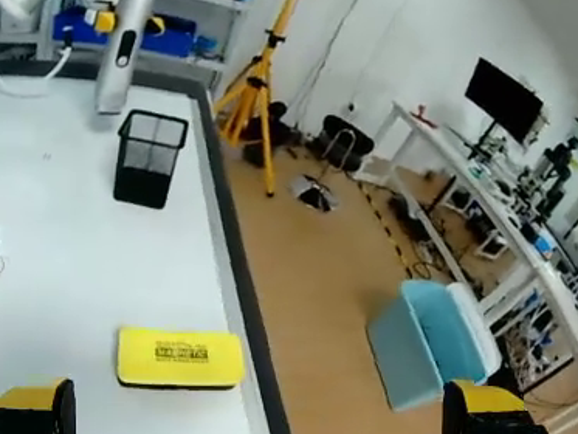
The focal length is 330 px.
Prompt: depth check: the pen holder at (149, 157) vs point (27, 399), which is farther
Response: the pen holder at (149, 157)

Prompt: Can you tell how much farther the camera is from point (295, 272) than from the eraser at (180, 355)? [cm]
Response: 134.7cm

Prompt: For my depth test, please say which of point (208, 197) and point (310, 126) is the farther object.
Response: point (310, 126)

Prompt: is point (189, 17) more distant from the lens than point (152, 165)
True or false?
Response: true

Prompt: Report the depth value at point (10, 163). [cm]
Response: 33.1cm

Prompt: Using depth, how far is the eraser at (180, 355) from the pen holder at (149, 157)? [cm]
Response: 22.4cm

